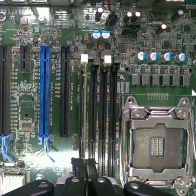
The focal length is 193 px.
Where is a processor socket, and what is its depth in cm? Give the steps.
Location: (158, 145)
Edge pixels: (120, 145), (195, 147)
Apparent size = sqrt((195 - 120)^2 + (147 - 145)^2) = 75 px
True size: about 7.7 cm
Depth = focal length * true size / apparent size = 193 * 7.7 / 75 = 19.8 cm
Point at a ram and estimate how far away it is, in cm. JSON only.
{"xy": [82, 120], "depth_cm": 19.7}
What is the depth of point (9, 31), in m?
0.20
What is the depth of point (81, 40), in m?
0.20
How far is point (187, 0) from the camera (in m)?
0.20
